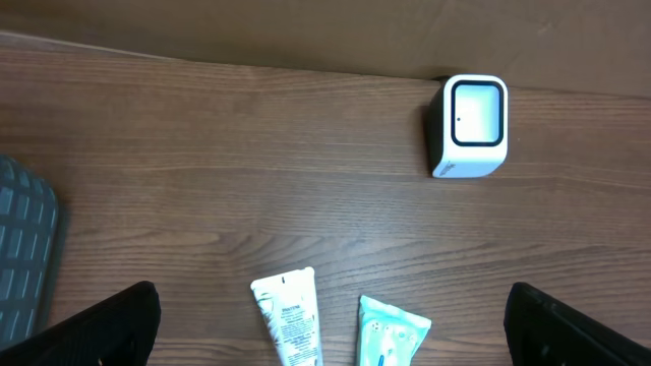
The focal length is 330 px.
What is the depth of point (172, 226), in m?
0.415
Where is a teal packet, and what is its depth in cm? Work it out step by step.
Location: (394, 329)
Edge pixels: (359, 330), (426, 334)
Apparent size = sqrt((426 - 359)**2 + (334 - 330)**2) = 67 px
Actual size ~ 8.2 cm
Depth = focal length * actual size / apparent size = 330 * 8.2 / 67 = 40.4 cm
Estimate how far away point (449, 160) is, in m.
0.422
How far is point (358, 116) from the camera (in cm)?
49.4
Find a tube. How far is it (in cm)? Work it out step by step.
Location: (283, 291)
Edge pixels: (264, 321), (318, 316)
Apparent size = sqrt((318 - 264)**2 + (321 - 316)**2) = 54 px
Actual size ~ 6.1 cm
Depth = focal length * actual size / apparent size = 330 * 6.1 / 54 = 37.3 cm
